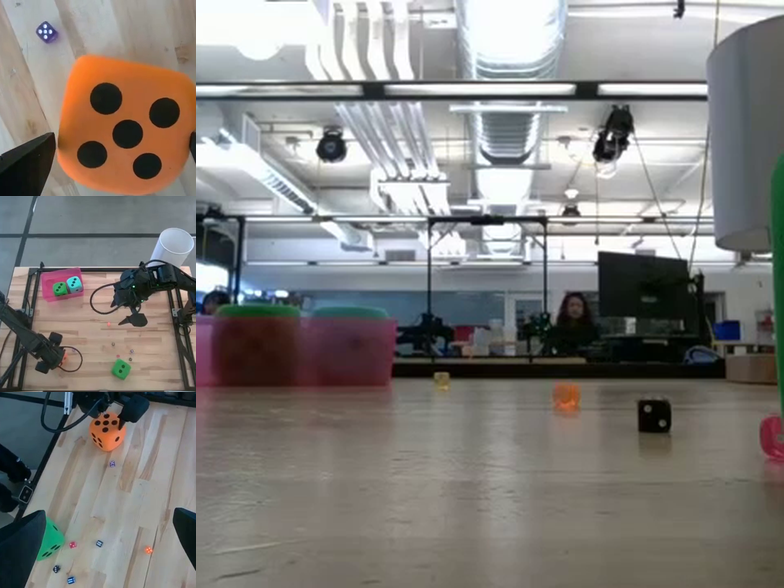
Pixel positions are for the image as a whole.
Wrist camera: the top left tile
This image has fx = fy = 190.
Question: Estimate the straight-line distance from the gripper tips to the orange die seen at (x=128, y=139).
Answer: 11 millimetres

